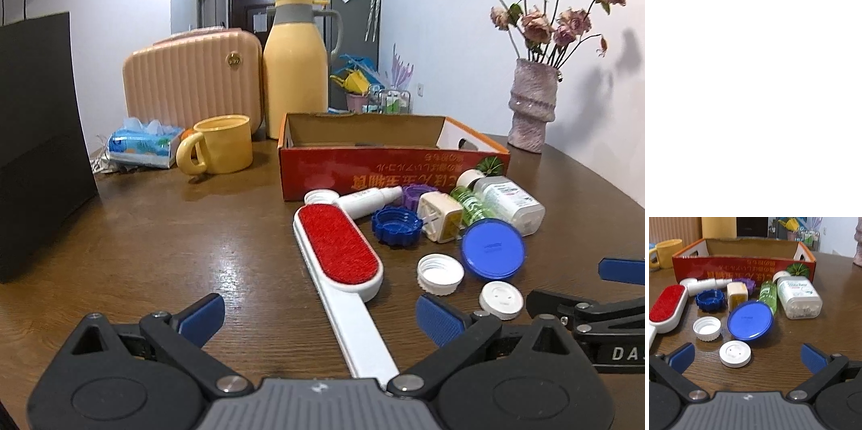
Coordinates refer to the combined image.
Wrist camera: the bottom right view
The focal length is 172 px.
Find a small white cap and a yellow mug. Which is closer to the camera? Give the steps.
Small white cap: pixel (734, 354), depth: about 20.8 cm
Yellow mug: pixel (665, 254), depth: about 47.3 cm
Comparison: 20.8 < 47.3
Closer: small white cap
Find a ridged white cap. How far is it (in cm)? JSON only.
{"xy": [706, 325], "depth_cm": 24.9}
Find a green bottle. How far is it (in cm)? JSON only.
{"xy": [768, 294], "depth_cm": 29.4}
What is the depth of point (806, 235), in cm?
182.3
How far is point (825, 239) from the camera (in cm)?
170.7
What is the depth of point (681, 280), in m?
0.395
